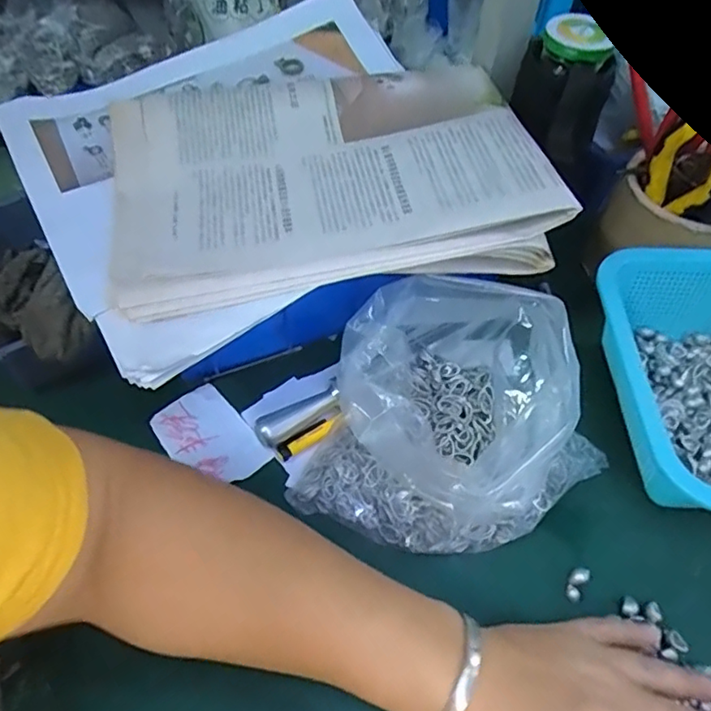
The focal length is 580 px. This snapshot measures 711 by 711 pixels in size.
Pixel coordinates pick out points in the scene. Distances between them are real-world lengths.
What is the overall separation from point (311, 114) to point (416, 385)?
0.212 meters

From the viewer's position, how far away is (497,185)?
0.359 meters

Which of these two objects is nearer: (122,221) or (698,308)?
(122,221)

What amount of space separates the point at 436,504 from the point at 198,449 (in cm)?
15.9

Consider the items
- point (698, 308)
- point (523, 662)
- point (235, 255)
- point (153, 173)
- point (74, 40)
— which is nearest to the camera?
point (523, 662)

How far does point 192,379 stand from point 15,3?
5.609ft

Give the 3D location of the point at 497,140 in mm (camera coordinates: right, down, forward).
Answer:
(94, -144, 385)

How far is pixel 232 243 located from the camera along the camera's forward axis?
1.158ft

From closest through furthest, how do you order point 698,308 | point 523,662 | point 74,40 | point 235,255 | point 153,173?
point 523,662, point 235,255, point 153,173, point 698,308, point 74,40

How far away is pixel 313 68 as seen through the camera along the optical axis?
44.8 cm

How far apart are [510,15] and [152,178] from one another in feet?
0.912

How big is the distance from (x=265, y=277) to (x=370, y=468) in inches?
5.29

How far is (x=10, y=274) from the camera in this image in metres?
0.392

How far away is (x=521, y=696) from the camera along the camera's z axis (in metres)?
0.259

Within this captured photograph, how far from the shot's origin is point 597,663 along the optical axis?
0.289 m

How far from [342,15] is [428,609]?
0.444 m

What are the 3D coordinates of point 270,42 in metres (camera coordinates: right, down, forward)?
(-0.068, -0.251, 0.462)

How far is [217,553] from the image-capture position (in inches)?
9.89

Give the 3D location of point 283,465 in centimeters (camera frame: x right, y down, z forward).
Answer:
(-4.7, 7.3, 38.0)

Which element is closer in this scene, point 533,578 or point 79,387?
point 533,578

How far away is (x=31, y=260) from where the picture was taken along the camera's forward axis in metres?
0.387

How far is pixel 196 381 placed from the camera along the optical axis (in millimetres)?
407

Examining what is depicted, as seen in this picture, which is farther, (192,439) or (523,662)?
(192,439)
